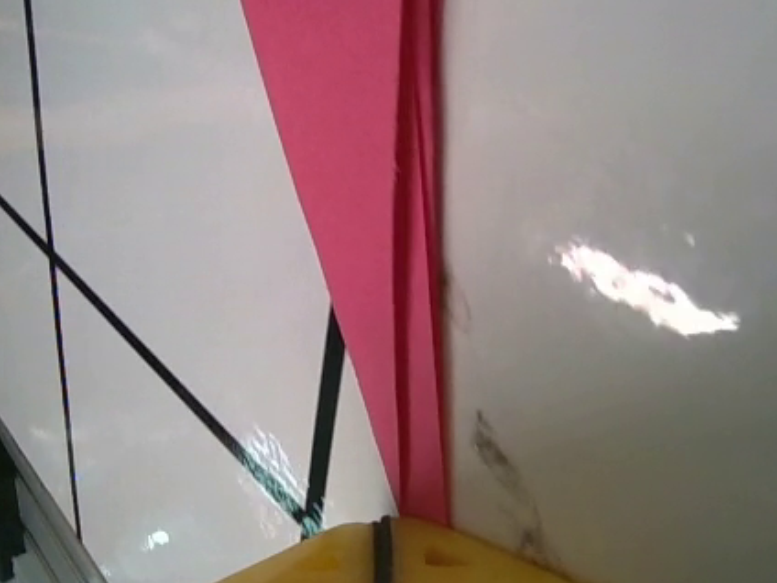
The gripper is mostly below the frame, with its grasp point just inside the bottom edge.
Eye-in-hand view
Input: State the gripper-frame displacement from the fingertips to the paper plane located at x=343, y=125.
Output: Left 0.5 cm / up 5.4 cm / forward 1.0 cm.
